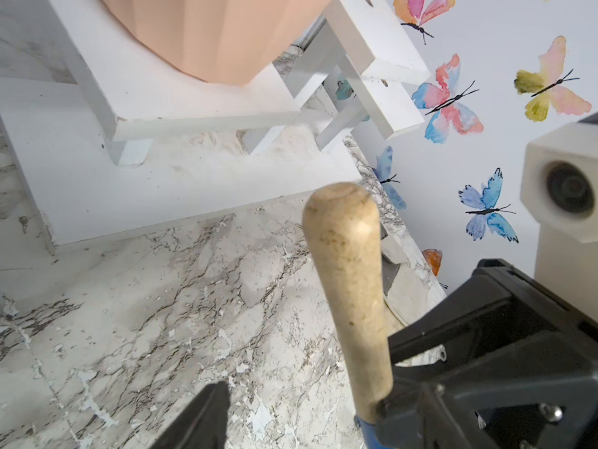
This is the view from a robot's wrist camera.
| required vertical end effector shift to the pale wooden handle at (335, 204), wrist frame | 0.06 metres up |
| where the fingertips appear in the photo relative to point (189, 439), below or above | above |
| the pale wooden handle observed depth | 0.07 metres |
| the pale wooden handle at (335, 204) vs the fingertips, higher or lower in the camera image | higher |
